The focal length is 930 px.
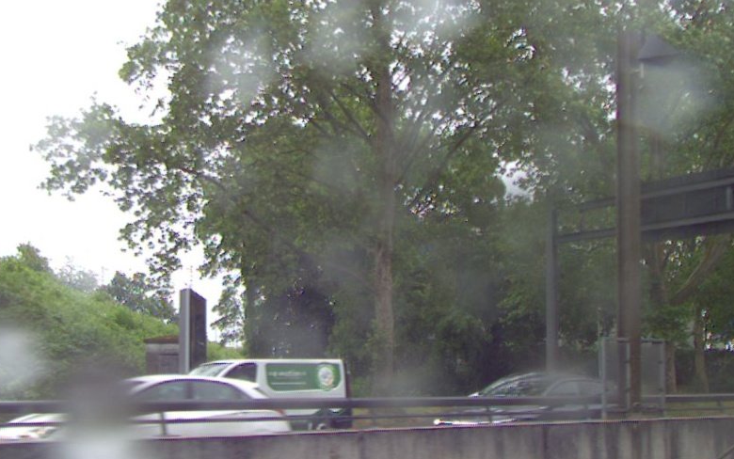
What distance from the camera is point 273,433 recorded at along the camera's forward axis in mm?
11221

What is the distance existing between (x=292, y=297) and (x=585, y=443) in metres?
56.9

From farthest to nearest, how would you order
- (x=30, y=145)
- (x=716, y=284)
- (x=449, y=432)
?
1. (x=716, y=284)
2. (x=30, y=145)
3. (x=449, y=432)

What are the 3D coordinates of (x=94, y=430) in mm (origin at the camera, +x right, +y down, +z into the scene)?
(-3357, 2359, 10921)

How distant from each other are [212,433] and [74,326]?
66.7 ft

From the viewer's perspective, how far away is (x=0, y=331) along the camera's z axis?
24388 millimetres

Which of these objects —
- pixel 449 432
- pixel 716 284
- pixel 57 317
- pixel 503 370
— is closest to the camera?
pixel 449 432

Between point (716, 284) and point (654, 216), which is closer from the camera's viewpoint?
point (654, 216)

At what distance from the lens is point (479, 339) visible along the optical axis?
54843 millimetres

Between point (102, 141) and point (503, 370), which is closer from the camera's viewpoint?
point (102, 141)

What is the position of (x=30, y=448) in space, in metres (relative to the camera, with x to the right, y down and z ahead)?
(-3.55, 2.20, 9.25)

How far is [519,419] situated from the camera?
1399cm

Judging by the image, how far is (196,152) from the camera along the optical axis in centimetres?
2932

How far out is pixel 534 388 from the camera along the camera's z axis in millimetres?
14746

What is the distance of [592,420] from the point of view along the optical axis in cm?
1503

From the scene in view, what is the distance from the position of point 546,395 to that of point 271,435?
17.4 ft

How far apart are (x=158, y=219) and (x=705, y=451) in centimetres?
1783

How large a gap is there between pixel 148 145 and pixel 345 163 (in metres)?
9.01

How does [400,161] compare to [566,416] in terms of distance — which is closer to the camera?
[566,416]

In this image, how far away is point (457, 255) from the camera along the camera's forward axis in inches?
2244

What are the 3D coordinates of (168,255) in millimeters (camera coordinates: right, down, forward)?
(-6122, 732, 28203)

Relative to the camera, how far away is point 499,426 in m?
13.7

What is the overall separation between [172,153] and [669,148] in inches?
1212
